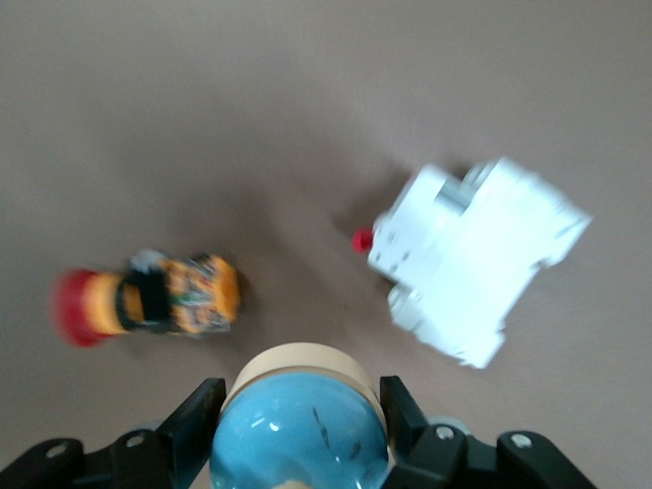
For this image, determine the depth of point 246,213.
A: 40 cm
B: 20 cm
Answer: B
Which of the two, point 439,65 or point 490,204, is further from the camera?
A: point 439,65
B: point 490,204
Answer: A
How far away from the viewer does point 335,262 sit?
A: 20 cm
B: 43 cm
Answer: A
Compare point 518,153 with point 67,421: which one is closer to the camera?
A: point 67,421
B: point 518,153
Answer: B
What is the distance between the camera and point 318,287?
A: 41 cm
B: 20 cm
C: 175 cm
D: 85 cm
Answer: B
how far between point 335,262 and point 67,421
A: 11 cm
B: 18 cm
Answer: B
